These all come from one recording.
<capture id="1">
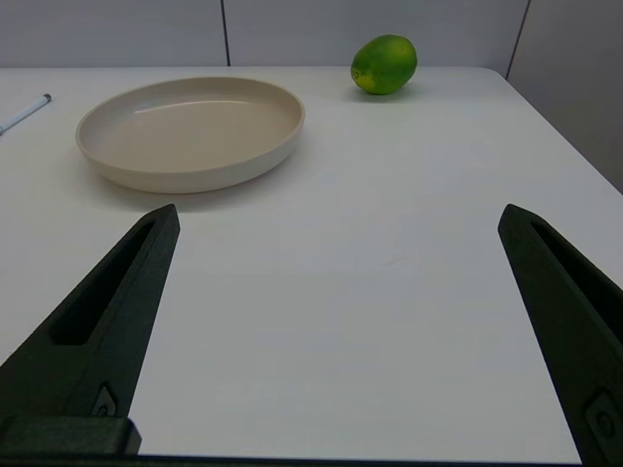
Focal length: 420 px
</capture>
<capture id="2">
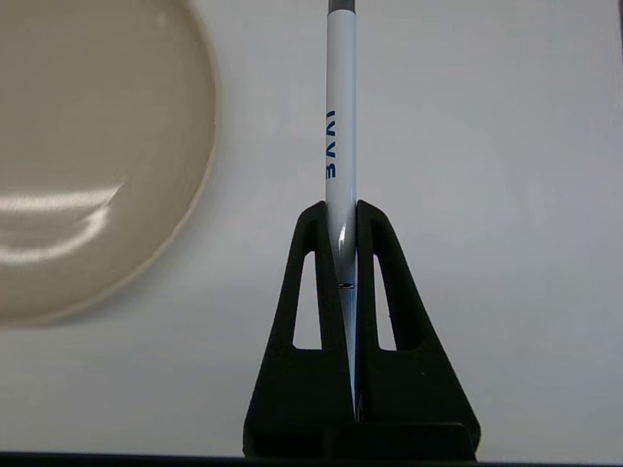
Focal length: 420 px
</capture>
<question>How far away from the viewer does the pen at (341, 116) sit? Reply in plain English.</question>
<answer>The camera depth at the pen at (341, 116) is 142mm.</answer>
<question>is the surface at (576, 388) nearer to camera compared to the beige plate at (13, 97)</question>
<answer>No</answer>
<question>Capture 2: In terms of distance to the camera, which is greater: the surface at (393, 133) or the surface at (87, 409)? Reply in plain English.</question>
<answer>For the surface at (393, 133) versus the surface at (87, 409), the deeper object is the surface at (393, 133).</answer>
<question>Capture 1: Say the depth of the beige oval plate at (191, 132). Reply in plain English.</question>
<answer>The estimated depth of the beige oval plate at (191, 132) from the camera is 407mm.</answer>
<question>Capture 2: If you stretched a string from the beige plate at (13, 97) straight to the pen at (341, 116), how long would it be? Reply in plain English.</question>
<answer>The straight-line distance between the beige plate at (13, 97) and the pen at (341, 116) is 227mm.</answer>
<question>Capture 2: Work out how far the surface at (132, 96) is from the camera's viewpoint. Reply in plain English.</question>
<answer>The surface at (132, 96) has a depth from the camera of 263mm.</answer>
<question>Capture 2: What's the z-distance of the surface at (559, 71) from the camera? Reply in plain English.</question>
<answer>The surface at (559, 71) is at a depth of 318mm.</answer>
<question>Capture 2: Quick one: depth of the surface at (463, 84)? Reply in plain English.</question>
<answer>The distance from the camera to the surface at (463, 84) is 305mm.</answer>
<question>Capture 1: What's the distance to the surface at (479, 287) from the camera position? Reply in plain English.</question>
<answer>The camera depth at the surface at (479, 287) is 253mm.</answer>
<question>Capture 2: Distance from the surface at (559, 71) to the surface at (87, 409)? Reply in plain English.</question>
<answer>Taking depth into account, the surface at (87, 409) and the surface at (559, 71) are 399mm apart.</answer>
